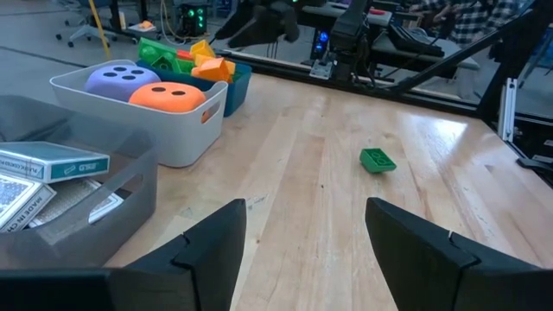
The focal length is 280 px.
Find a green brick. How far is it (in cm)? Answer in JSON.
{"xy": [377, 163], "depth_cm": 41.2}
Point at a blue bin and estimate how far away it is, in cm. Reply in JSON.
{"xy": [237, 92], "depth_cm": 49.9}
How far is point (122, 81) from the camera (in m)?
0.367
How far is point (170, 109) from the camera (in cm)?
33.8
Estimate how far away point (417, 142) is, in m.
0.529
